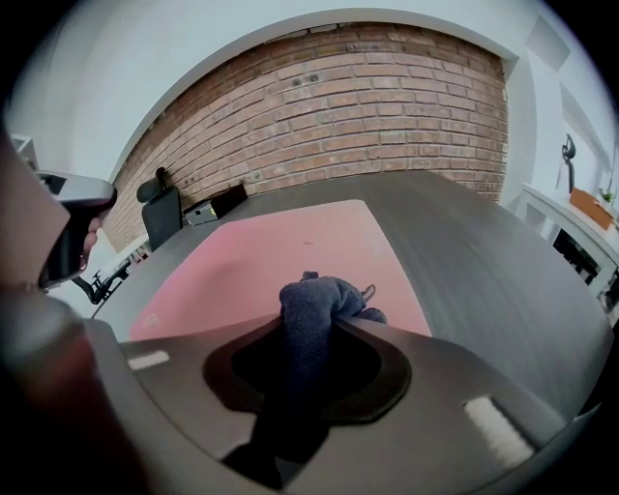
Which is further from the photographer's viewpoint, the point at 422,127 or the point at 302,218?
the point at 422,127

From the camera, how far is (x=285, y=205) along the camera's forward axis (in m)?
0.456

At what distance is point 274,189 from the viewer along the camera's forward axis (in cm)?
69.6

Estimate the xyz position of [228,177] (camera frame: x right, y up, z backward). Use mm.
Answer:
(-431, 341, -679)

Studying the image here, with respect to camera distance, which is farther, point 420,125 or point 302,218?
point 420,125

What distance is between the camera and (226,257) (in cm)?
26.7

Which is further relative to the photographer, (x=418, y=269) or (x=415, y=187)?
(x=415, y=187)

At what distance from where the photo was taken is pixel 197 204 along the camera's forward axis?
61.2 centimetres

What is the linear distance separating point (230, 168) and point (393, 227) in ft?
2.556

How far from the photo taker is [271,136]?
55.2 cm

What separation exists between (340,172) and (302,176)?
6.99 inches

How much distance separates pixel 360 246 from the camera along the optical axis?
210 mm

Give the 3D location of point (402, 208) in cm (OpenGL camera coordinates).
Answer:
(19.9, 7.2, -27.8)

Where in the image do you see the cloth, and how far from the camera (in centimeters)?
(317, 295), 9.3 centimeters

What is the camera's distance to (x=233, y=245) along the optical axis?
307mm

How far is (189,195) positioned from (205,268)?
0.849 m

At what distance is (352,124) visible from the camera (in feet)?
1.596

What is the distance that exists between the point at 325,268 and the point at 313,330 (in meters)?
0.110
